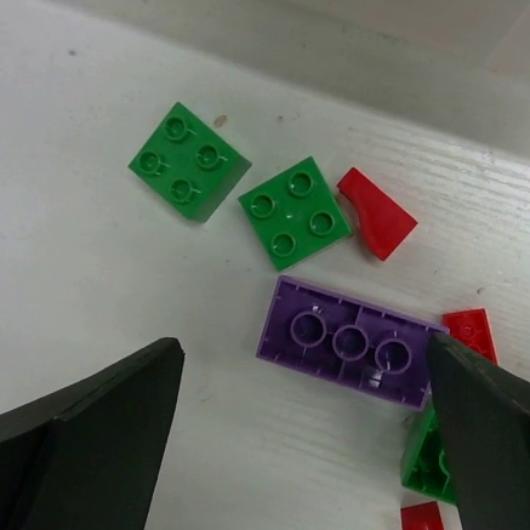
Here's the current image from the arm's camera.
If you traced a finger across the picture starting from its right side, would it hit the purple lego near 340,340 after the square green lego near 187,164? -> No.
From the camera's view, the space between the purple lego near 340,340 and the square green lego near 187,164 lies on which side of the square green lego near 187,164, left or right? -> Right.
